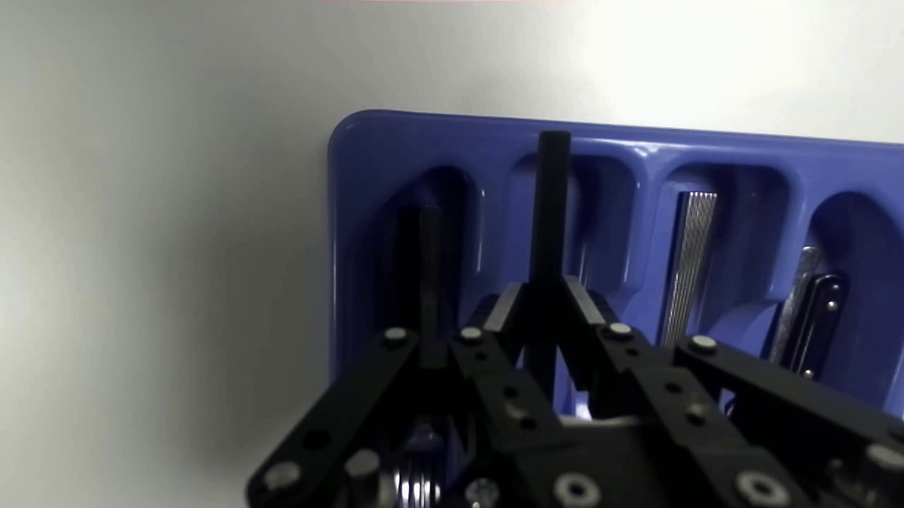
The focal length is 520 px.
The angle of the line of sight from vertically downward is 14 degrees.
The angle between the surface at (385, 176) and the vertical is 88 degrees.
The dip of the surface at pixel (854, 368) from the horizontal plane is 73 degrees.
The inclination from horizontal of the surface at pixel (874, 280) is 76 degrees.
